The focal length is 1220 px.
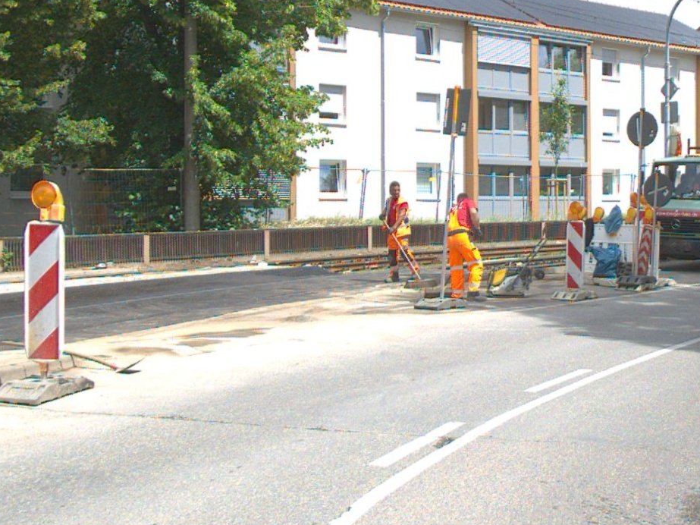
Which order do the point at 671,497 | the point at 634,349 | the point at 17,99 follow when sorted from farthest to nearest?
1. the point at 17,99
2. the point at 634,349
3. the point at 671,497

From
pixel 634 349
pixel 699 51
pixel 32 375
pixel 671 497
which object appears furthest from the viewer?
pixel 699 51

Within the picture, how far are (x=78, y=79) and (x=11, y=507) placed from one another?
26079 millimetres

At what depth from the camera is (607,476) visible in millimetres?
6985

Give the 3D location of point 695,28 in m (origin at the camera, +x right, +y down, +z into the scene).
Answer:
(20.45, -13.25, 70.59)

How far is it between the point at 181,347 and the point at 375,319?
11.1ft

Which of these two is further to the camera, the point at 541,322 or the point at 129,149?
the point at 129,149

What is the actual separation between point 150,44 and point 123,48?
1249mm

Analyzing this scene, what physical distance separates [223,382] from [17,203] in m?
28.5

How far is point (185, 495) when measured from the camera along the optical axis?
6.65m

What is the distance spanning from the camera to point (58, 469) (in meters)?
7.29

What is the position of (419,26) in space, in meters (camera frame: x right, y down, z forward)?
(2.69, -8.78, 47.74)

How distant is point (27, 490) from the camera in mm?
6804

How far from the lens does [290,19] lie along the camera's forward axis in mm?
35526

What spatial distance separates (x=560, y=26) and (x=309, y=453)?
1845 inches

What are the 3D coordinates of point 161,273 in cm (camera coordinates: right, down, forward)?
(-364, 19, 2449)

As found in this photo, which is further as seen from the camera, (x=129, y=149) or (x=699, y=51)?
(x=699, y=51)

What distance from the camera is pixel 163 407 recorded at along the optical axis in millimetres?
9329

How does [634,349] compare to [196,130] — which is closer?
[634,349]

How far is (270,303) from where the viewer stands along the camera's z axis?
17286 millimetres

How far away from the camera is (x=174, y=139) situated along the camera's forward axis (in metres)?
32.8

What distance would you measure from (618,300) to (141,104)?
16906 millimetres

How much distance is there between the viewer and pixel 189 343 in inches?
511
